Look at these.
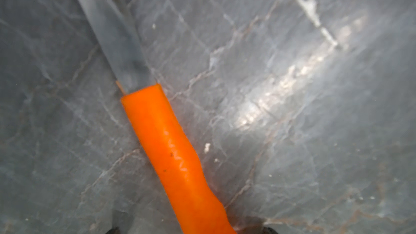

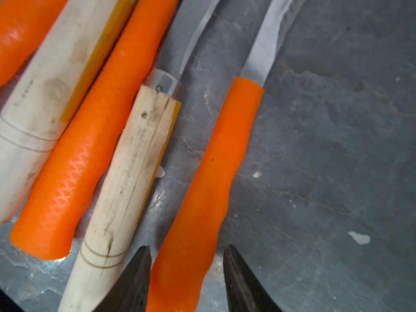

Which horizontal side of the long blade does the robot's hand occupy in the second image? left
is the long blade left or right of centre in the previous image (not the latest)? left
